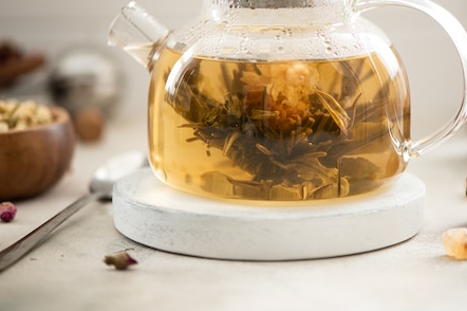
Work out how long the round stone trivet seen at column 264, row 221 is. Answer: 15.8 cm.
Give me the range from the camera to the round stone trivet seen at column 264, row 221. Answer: 75.6 cm.
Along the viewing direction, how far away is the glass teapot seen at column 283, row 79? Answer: 76.3 cm.
